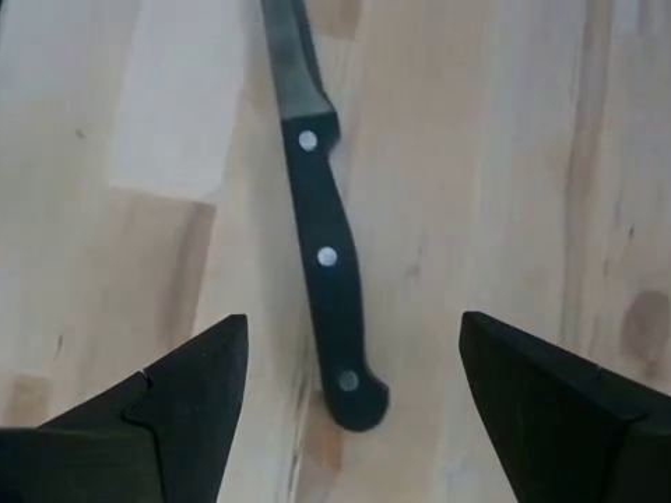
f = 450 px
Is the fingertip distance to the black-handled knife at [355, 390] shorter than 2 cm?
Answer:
Nope
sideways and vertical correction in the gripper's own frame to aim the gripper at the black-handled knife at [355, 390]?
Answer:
Right 0.1 cm, then down 3.5 cm
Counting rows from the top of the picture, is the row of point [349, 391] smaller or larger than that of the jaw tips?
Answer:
Larger
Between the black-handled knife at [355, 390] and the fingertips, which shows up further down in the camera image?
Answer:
The black-handled knife at [355, 390]
